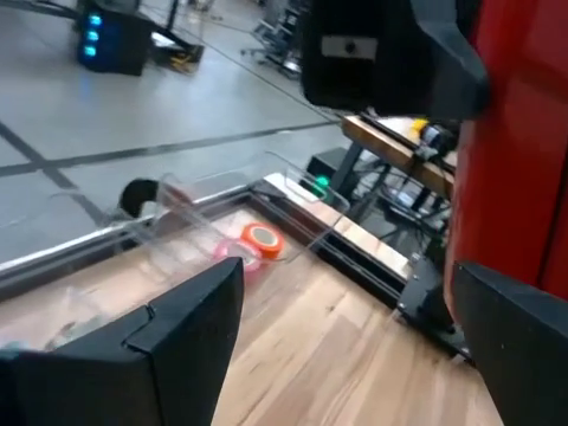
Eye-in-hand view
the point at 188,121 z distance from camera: 3.04 m
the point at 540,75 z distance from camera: 0.12 m
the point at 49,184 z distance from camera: 1.84 m
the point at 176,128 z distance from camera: 2.85 m
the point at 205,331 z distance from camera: 0.08 m
